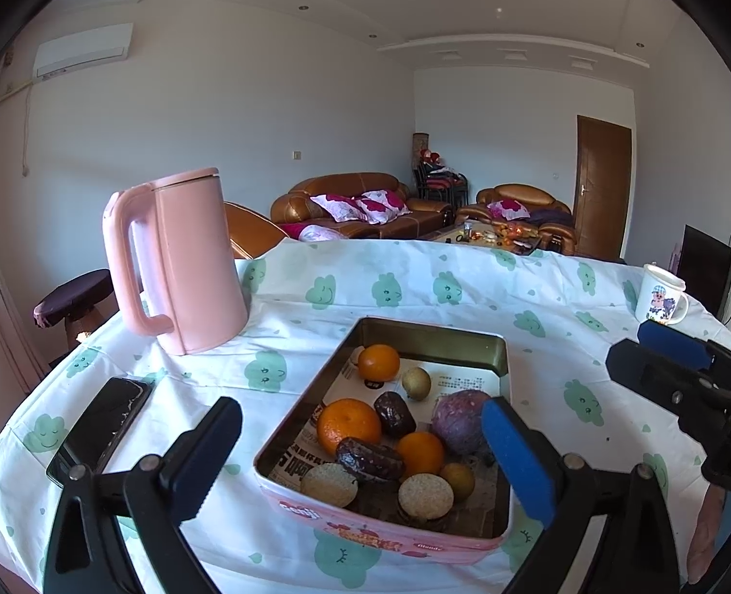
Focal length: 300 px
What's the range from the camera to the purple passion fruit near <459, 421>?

7.0 inches

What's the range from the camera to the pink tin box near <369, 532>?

4.7 inches

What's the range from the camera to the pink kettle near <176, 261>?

11.1 inches

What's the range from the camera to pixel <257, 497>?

6.3 inches

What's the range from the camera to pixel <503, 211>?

127.3 inches

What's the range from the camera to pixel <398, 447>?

7.0 inches

